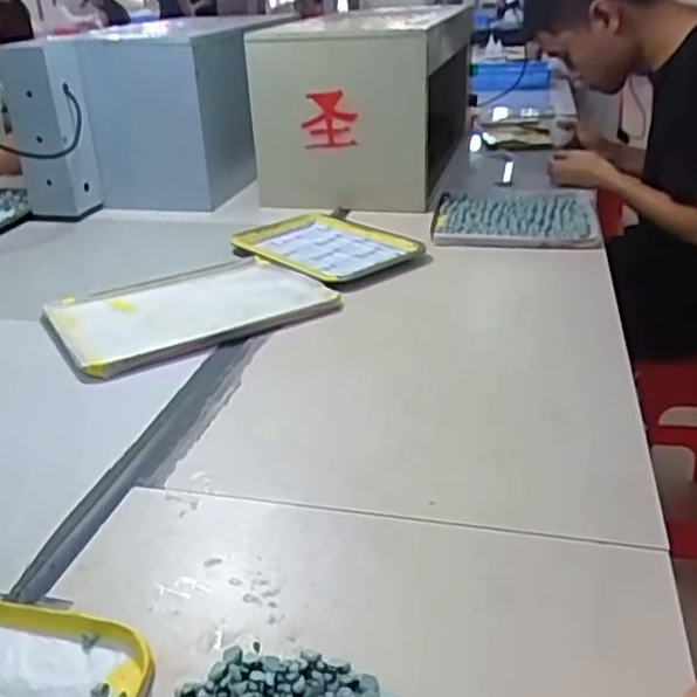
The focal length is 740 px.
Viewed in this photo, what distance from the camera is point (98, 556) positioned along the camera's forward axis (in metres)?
0.513

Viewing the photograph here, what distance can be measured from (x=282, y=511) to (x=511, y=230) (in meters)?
0.699

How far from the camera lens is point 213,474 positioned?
0.603 meters

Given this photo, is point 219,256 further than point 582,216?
Yes

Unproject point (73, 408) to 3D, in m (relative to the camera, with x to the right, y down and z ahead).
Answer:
(-0.357, 0.078, 0.956)

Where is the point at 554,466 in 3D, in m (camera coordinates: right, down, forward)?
(0.167, 0.095, 0.598)

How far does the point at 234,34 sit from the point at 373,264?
49.8 centimetres

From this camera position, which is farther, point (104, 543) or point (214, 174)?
point (214, 174)

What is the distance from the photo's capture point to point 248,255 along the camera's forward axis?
41.23 inches

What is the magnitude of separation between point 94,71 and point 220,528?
94.4cm

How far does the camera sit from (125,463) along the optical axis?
0.614 metres

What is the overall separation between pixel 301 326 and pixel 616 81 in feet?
2.974

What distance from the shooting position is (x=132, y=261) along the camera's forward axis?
132.5cm

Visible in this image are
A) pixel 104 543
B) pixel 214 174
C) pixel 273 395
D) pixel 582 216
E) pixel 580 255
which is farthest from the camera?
pixel 214 174

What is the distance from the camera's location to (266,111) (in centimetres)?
123.7

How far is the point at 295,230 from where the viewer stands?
1.171m

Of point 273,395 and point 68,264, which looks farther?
point 68,264

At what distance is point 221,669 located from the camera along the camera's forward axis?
420 mm

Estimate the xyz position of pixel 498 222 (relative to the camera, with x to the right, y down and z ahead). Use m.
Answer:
(0.234, -0.196, 1.149)

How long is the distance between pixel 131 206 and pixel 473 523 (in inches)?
41.00

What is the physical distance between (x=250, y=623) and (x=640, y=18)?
1.111 m

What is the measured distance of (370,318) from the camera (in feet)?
2.937

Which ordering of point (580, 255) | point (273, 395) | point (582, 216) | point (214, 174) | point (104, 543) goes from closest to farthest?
point (104, 543) < point (273, 395) < point (580, 255) < point (582, 216) < point (214, 174)
